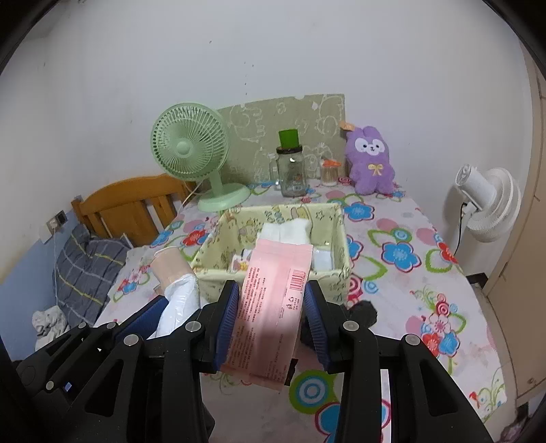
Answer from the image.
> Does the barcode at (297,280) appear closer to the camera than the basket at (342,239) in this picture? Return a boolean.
true
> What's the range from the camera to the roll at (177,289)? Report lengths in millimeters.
125 mm.
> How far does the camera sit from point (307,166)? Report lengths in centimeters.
About 66.9 cm from the camera.
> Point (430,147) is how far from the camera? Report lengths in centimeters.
Roughly 53.7 cm from the viewpoint.
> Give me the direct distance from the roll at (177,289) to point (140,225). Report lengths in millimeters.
It comes to 950 mm.
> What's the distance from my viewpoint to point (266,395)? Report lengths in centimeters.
Roughly 19.0 cm.
